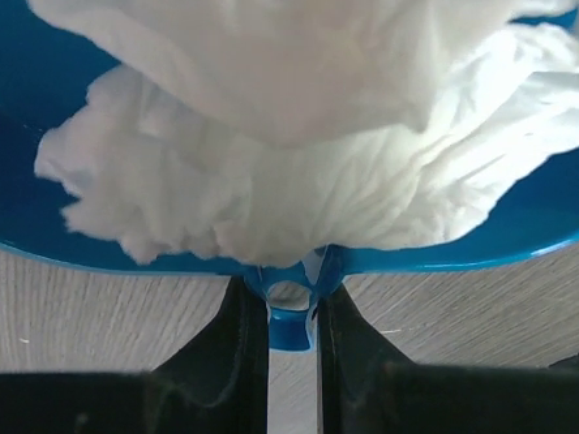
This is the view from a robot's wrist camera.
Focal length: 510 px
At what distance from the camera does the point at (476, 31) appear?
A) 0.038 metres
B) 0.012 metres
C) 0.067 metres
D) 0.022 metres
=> C
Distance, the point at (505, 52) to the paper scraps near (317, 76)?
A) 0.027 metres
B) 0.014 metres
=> A
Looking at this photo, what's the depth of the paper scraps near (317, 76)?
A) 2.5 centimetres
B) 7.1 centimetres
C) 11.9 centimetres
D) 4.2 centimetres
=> B
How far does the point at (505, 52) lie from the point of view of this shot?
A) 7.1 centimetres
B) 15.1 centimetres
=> A
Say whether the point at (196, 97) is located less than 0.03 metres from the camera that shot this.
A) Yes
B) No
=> B
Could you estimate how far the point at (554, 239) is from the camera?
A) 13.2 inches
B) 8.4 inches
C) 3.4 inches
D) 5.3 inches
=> C
